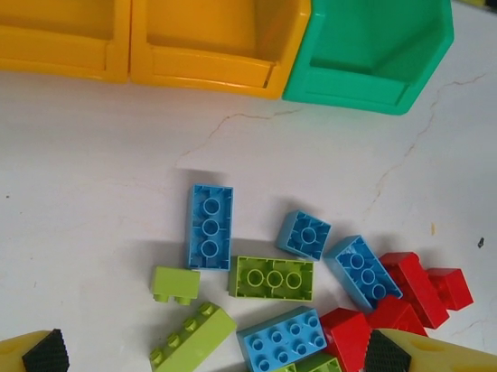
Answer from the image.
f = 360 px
Query: If a strip of tape covers one side edge of the picture far enough to hide the red lego near <403, 267> but not the blue brick near <276, 342>, which edge is it on: left or right?
Result: Right.
Query: If y increases upward from the bottom of the image, is the y of the red lego near <403, 267> minus the y of the light green brick near <206, 329> positive or negative?
Result: Positive.
Query: If the red lego near <403, 267> were moved slightly rightward in the frame, would it get farther from the blue brick near <276, 342> in the image?
Result: Yes.
